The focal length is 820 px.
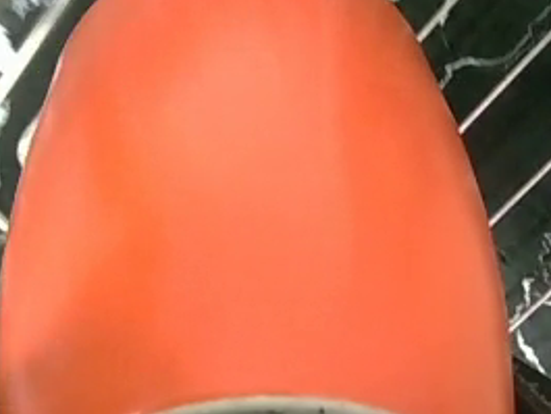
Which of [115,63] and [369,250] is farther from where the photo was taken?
[115,63]

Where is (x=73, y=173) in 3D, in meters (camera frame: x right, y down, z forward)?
(-0.027, -0.004, 0.108)

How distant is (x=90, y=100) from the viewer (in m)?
0.119

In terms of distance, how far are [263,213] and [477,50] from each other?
219 mm

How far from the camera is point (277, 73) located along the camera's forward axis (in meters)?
0.112

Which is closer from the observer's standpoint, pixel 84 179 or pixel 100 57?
pixel 84 179

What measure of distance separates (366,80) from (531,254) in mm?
199

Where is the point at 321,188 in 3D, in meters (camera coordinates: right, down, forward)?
(0.005, -0.002, 0.097)

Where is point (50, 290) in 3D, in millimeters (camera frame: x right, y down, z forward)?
(-27, 10, 97)

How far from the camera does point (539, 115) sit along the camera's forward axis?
29.0 centimetres

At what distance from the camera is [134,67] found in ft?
0.394

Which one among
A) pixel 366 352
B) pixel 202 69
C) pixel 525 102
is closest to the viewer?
pixel 366 352

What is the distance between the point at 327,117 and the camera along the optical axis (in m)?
0.106

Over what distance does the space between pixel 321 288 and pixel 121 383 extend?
23 millimetres

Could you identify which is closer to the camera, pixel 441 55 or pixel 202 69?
pixel 202 69

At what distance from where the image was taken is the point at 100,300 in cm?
9.1

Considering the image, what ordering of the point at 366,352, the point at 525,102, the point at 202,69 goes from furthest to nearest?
the point at 525,102 → the point at 202,69 → the point at 366,352

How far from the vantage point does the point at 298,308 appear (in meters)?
0.086

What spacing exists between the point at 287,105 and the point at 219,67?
13 mm

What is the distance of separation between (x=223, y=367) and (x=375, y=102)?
48 millimetres

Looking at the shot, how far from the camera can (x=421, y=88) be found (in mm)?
127

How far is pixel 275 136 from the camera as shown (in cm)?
10.2

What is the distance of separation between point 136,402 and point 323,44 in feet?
0.203
